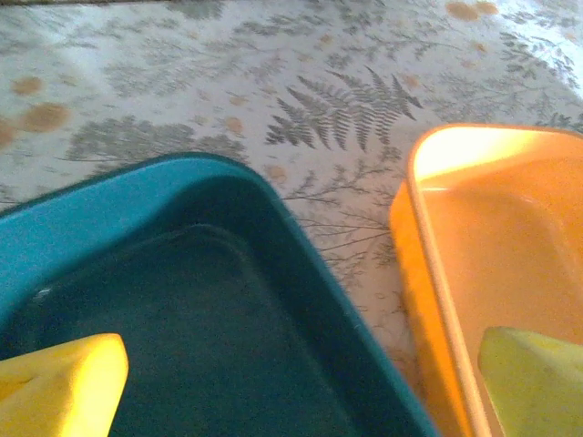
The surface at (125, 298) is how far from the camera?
208 mm

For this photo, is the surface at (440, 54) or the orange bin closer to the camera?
the orange bin

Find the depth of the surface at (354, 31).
376 mm

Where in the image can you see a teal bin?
(137, 197)

